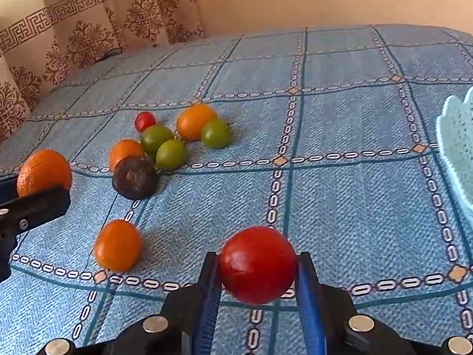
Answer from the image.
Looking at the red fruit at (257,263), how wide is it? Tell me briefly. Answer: roughly 3 cm
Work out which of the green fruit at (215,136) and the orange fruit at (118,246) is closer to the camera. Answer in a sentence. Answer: That would be the orange fruit.
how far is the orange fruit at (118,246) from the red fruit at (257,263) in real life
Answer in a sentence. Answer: It comes to 16 cm.
